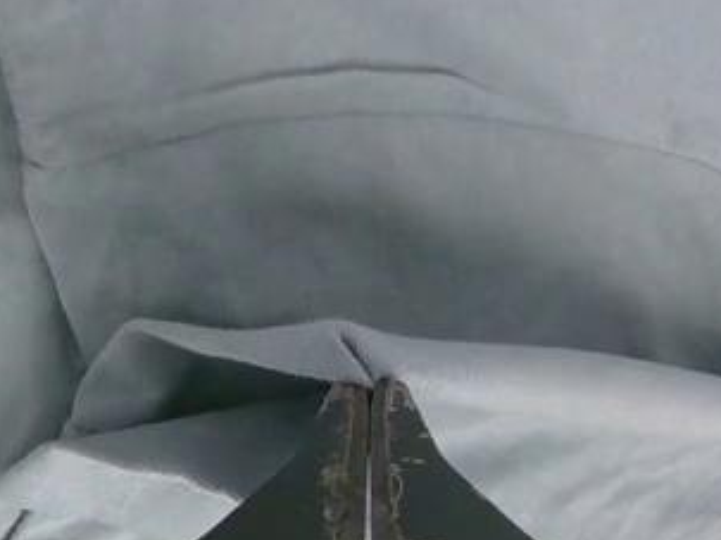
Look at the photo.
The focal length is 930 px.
**Give the depth of the spot at [465, 120] relative to the camera.
Options: 597 millimeters | 225 millimeters | 973 millimeters | 367 millimeters**
225 millimeters

**Depth estimate for the spot at [232, 179], please.
Options: 94 millimeters | 43 millimeters | 206 millimeters | 20 millimeters**
206 millimeters

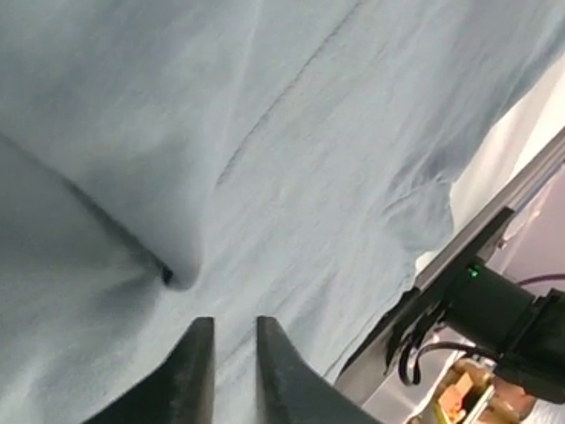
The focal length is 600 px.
**Give the depth of the spot at [466, 130] relative to the camera.
Options: 304 millimeters | 63 millimeters | 138 millimeters**
304 millimeters

**Depth estimate for the spot at [193, 328], please.
Options: 128 millimeters | 84 millimeters**
128 millimeters

